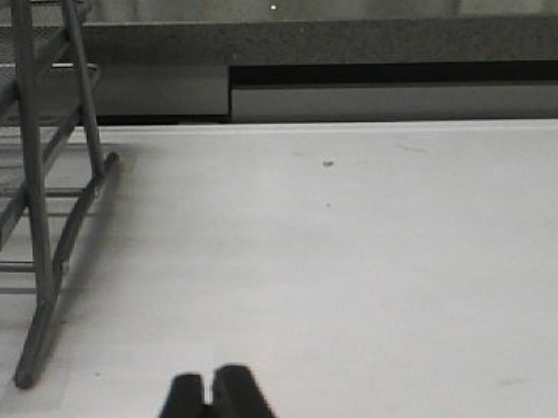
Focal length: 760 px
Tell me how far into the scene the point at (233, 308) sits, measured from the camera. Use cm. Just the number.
44.1
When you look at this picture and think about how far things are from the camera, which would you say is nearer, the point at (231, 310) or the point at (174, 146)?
point at (231, 310)
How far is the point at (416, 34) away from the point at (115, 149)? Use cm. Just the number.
26.9
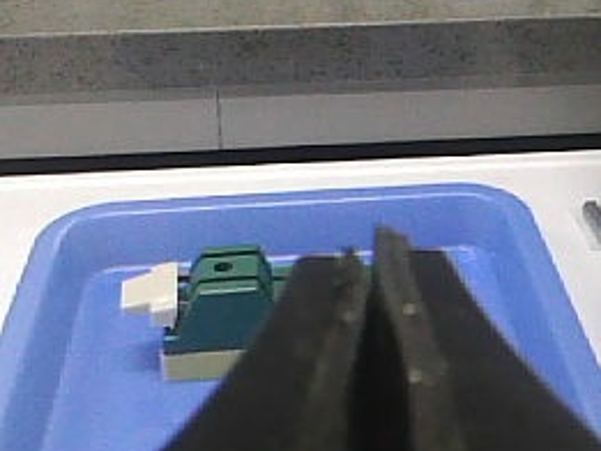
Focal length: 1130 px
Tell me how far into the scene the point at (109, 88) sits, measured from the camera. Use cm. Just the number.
71.1
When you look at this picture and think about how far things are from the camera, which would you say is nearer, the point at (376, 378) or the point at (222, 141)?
point at (376, 378)
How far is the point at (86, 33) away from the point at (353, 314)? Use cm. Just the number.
61.5
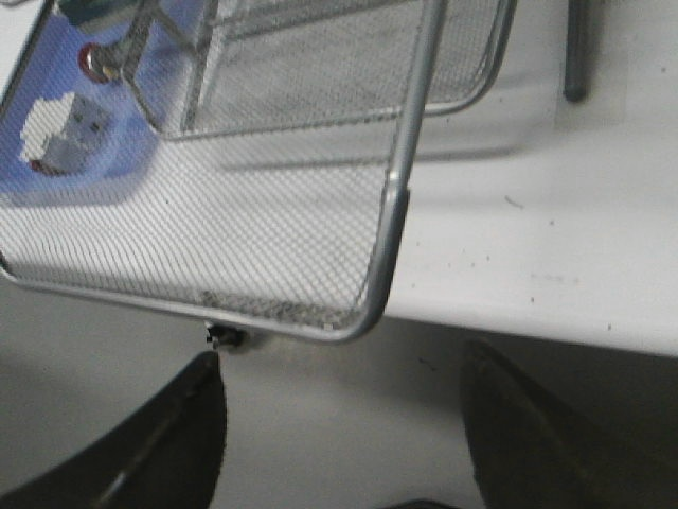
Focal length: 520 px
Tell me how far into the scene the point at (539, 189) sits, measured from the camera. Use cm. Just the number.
24.6
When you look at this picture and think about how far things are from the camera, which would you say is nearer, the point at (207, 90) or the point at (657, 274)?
point at (657, 274)
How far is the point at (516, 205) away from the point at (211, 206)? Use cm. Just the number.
21.4
